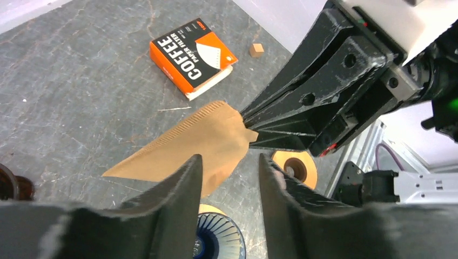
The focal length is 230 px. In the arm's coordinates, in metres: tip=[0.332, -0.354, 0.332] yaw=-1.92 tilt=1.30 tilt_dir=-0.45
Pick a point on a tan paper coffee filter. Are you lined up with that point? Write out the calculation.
Tan paper coffee filter: pixel (212, 134)
Going straight down, the gripper lands at: (173, 205)
Error right in the picture ≈ -0.010 m, after correcting for the viewing angle (in raw pixels, the point is right of the landing spot)
Error up in the picture ≈ 0.019 m
Picture right, in the arm's axes = (cos(yaw), sin(yaw)) = (cos(-1.92), sin(-1.92)) = (-0.342, -0.940)
Picture up, in the arm's axes = (-sin(yaw), cos(yaw)) = (0.940, -0.342)
Move = error right · picture right + error up · picture up = -0.010 · (-0.342, -0.940) + 0.019 · (0.940, -0.342) = (0.021, 0.003) m
Target = tip + move = (0.332, -0.354) + (0.021, 0.003) = (0.353, -0.351) m
Length of the move = √(0.021² + 0.003²) = 0.021 m
Lined up (within 0.02 m)? 0.021 ≥ 0.02, so no
